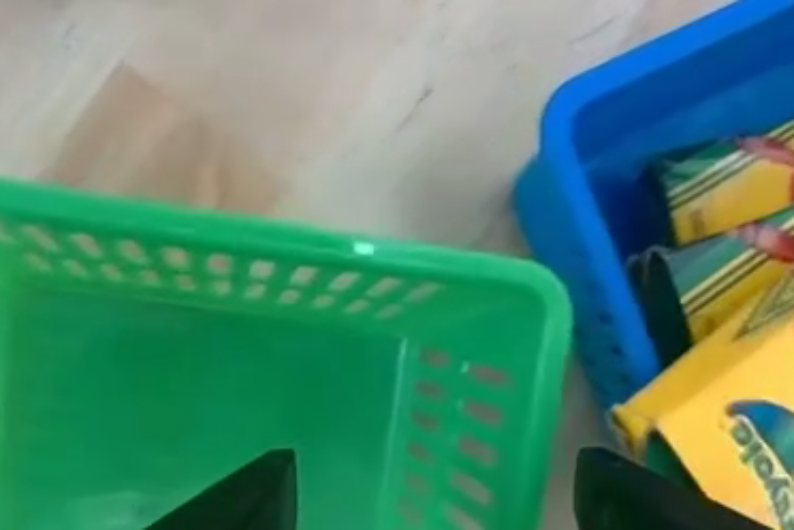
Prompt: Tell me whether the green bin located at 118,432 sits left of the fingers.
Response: Yes.

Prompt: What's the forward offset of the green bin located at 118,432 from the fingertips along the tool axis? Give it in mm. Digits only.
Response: 39

